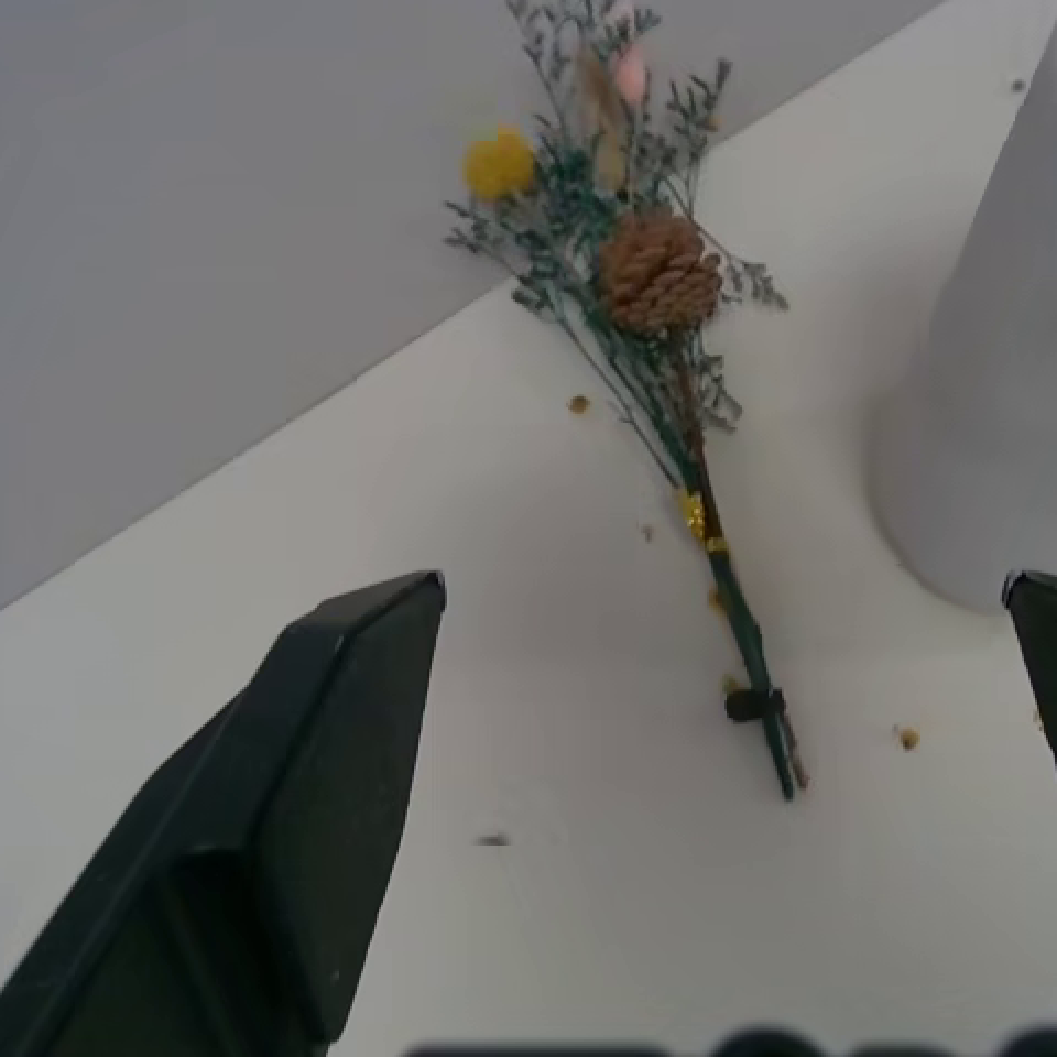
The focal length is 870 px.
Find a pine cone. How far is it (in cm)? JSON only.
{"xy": [661, 287], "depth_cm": 25.9}
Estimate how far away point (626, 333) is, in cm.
27.3
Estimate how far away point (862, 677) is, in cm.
24.0
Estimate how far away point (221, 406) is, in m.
0.307
